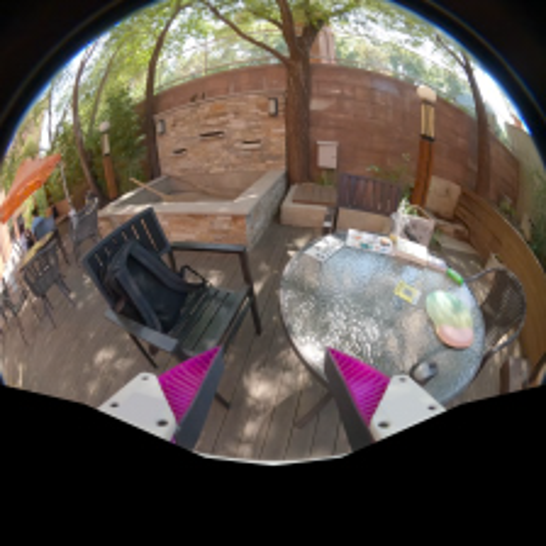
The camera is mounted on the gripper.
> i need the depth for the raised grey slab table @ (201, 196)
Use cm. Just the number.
349.2
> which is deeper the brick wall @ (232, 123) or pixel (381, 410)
brick wall @ (232, 123)
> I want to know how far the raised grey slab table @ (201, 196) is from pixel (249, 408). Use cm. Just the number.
347.2
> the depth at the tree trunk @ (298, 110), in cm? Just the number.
247.6
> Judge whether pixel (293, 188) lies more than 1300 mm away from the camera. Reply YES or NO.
YES
